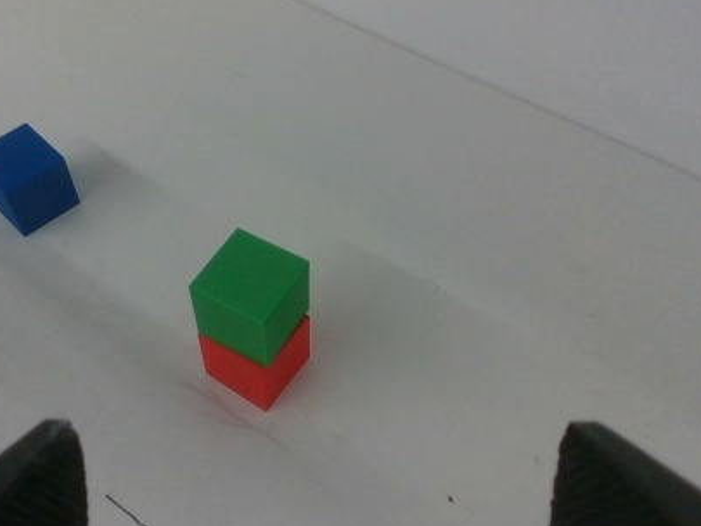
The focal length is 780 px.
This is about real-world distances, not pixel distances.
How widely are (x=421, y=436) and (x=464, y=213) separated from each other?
18.5 centimetres

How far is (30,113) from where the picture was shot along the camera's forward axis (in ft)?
2.111

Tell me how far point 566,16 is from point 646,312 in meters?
0.233

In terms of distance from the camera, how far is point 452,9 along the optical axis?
67.6 cm

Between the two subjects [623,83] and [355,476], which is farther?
[623,83]

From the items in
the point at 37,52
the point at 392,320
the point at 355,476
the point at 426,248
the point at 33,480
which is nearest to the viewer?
the point at 33,480

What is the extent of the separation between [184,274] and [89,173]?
0.128m

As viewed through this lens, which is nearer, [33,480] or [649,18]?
[33,480]

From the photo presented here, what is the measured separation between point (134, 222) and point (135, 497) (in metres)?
0.212

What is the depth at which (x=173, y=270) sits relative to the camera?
559 millimetres

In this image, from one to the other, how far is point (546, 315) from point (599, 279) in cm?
5.3

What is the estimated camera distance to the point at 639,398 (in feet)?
1.721

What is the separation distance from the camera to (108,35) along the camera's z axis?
70.1cm

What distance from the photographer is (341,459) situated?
0.485m

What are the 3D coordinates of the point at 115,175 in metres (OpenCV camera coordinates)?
(-0.186, -0.069, 0.607)

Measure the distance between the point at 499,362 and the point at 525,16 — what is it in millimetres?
286

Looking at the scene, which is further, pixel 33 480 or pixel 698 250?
pixel 698 250

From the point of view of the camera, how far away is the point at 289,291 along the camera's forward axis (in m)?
0.435

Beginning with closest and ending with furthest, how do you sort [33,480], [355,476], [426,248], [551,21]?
[33,480] < [355,476] < [426,248] < [551,21]

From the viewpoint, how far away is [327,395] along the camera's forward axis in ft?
1.674

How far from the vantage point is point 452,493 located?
478 millimetres

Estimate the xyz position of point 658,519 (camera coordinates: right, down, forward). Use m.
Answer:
(0.035, 0.029, 0.093)

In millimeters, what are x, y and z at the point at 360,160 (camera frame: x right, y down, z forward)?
(8, -82, 626)
